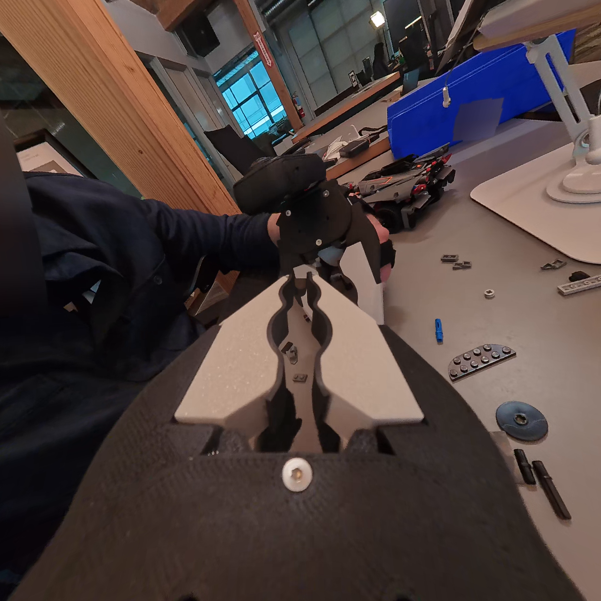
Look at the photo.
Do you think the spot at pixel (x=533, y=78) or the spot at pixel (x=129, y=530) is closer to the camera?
spot at pixel (x=129, y=530)

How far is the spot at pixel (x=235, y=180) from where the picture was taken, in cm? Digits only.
438.0

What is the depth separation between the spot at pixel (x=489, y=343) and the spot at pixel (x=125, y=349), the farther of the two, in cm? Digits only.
12.4

